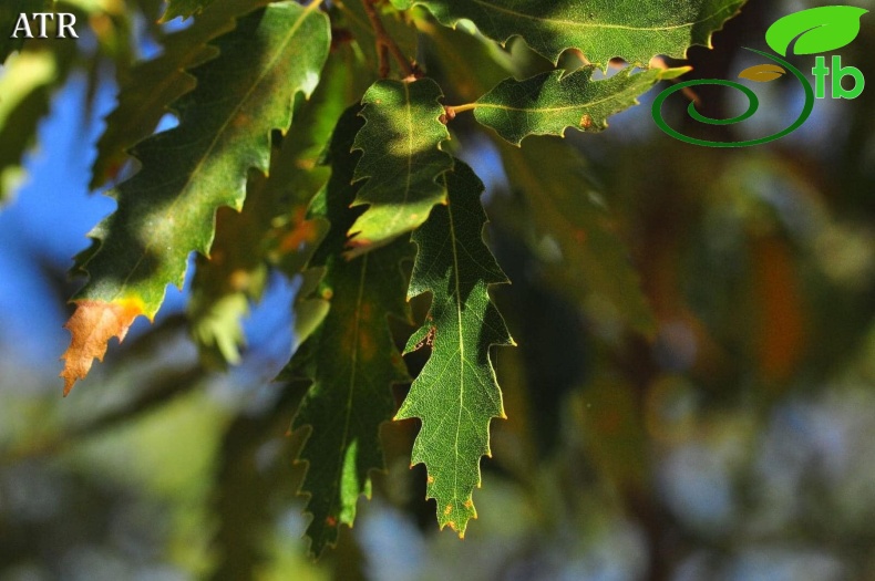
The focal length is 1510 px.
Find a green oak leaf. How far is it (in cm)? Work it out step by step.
Position in the image: (346, 352)
Edge pixels: (336, 541), (356, 106)
Size in pixels = sqrt((356 - 336)^2 + (541 - 106)^2) = 435 px
Physical size ≈ 8.5 cm
Depth = focal length * physical size / size in pixels = 1510 * 8.5 / 435 = 29.5 cm
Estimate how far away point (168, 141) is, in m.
0.289
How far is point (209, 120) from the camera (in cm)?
29.1
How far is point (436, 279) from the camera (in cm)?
26.7
